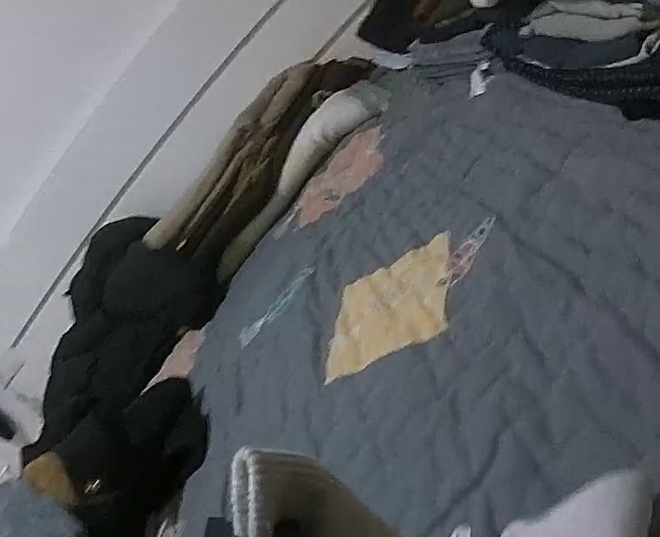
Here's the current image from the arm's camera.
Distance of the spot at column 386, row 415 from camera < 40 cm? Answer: Nope
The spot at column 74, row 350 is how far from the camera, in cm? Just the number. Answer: 146.2
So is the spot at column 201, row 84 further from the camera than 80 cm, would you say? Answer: Yep
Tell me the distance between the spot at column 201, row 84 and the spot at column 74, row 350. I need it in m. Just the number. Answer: 0.750
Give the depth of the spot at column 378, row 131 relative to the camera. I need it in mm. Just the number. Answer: 1253
